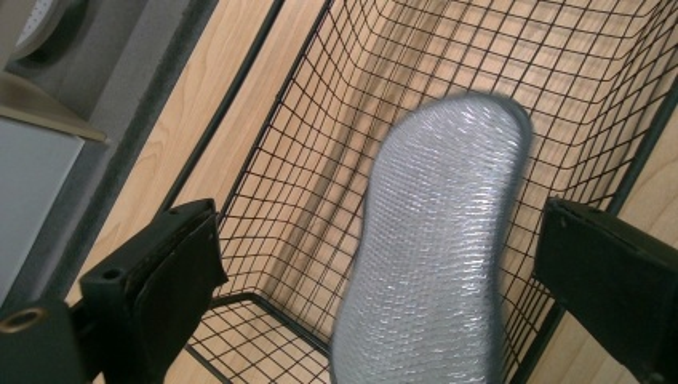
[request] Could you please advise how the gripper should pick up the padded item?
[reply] Close the jaws gently across its narrower middle and lift it straight up so that it doesn't catch on the basket.
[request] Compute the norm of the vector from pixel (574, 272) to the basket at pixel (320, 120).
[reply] distance from pixel (574, 272) to the basket at pixel (320, 120) is roughly 195 mm
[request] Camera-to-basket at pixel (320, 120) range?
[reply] The camera sees the basket at pixel (320, 120) at a depth of 249 mm.
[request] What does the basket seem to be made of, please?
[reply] It seems to be made of thin metal wire formed into a mesh.
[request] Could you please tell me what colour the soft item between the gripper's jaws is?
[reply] It is a shiny silvery grey.
